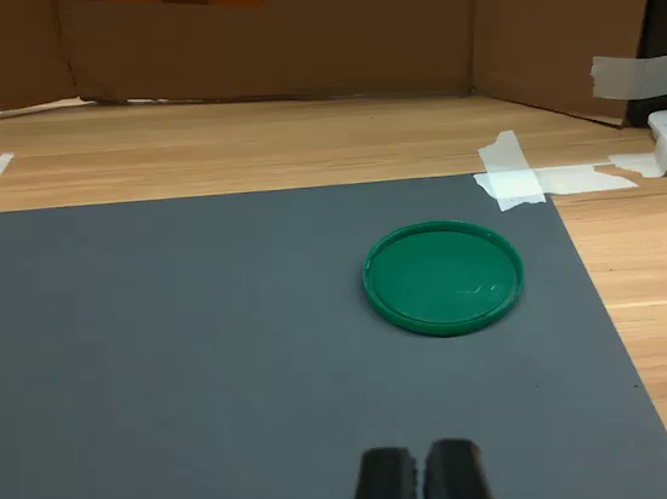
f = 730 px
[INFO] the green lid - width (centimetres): 8.7
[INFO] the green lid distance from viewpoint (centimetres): 40.2
